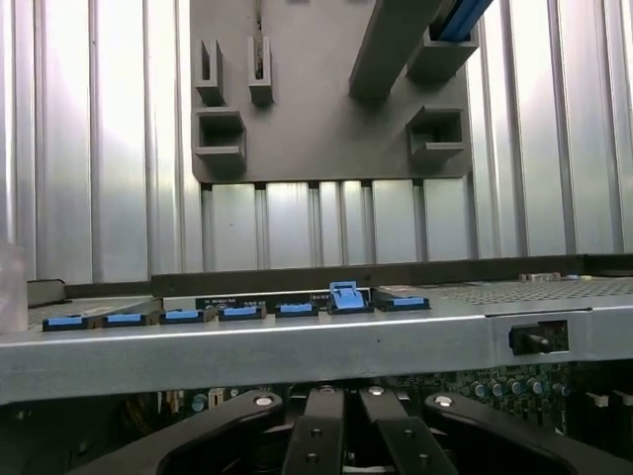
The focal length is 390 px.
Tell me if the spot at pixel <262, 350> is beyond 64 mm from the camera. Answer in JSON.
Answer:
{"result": true}
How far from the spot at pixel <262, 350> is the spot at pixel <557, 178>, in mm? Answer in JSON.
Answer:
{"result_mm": 290}
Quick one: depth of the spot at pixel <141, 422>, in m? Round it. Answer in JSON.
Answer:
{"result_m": 0.19}
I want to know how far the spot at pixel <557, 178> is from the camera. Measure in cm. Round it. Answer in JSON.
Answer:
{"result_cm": 30}
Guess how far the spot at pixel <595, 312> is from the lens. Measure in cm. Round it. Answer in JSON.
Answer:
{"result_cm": 12}
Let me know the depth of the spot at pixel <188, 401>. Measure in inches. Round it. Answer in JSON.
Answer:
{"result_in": 10}
